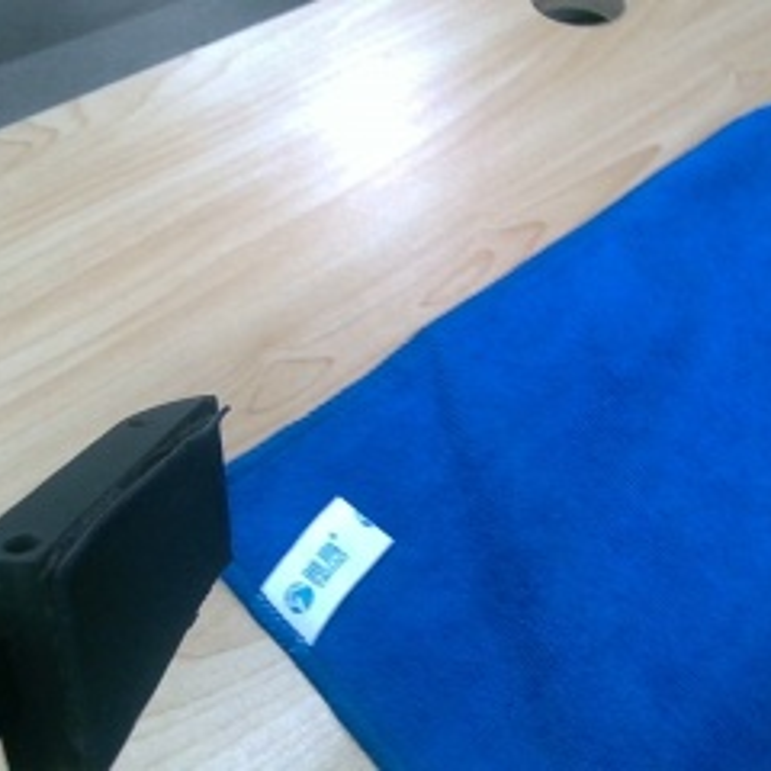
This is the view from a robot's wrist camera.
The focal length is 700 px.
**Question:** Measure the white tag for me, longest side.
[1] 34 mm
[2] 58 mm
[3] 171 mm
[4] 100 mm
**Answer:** [1]

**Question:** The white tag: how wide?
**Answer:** 20 mm.

